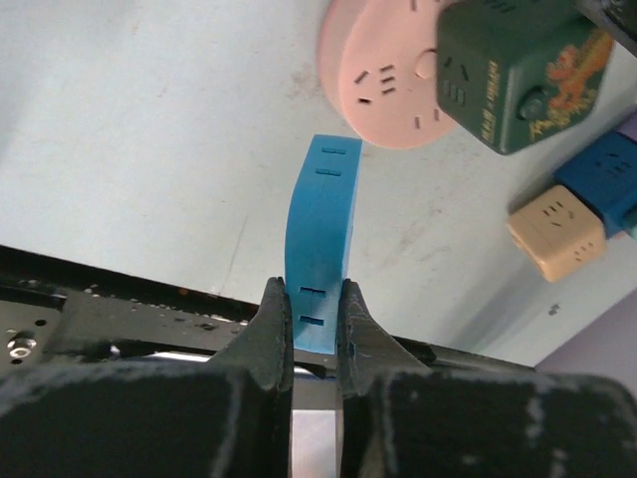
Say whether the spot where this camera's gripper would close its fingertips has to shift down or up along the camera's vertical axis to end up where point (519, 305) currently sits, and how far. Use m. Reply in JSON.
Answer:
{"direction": "down", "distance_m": 0.068}

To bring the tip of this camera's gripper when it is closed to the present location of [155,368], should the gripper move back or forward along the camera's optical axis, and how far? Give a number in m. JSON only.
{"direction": "back", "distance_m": 0.114}

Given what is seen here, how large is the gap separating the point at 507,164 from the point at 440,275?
13.0 centimetres

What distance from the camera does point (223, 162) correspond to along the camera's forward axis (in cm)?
25.1

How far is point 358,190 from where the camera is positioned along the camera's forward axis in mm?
307

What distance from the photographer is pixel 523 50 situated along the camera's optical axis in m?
0.168

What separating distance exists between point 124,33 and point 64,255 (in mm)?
135

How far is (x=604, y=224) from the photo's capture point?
35.5cm

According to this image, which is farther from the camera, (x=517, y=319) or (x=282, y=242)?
(x=517, y=319)

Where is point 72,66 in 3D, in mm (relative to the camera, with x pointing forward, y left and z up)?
(190, 109, 77)

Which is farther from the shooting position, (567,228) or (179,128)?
(567,228)

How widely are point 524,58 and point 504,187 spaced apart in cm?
21.8

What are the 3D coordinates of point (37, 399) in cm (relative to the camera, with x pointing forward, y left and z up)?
(3.3, 2.2, -1.3)

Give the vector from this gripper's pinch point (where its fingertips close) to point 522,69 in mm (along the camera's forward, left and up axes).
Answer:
(21, -82, 87)

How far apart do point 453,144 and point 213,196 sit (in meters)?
0.175

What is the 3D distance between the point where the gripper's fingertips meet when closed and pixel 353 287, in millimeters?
21

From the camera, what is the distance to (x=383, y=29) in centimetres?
20.1

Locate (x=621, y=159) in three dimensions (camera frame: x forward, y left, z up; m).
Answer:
(0.350, -0.253, 0.066)

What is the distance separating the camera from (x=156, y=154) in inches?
9.14

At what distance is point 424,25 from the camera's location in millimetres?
205

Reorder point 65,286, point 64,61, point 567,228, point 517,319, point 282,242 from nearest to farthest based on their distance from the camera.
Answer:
point 64,61 < point 65,286 < point 282,242 < point 567,228 < point 517,319

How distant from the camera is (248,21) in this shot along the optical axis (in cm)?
20.4

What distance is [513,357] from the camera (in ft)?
2.242

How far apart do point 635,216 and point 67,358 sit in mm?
454

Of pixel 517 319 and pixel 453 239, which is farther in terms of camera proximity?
pixel 517 319

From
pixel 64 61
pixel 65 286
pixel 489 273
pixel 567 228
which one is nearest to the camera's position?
pixel 64 61

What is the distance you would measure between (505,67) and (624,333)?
0.755m
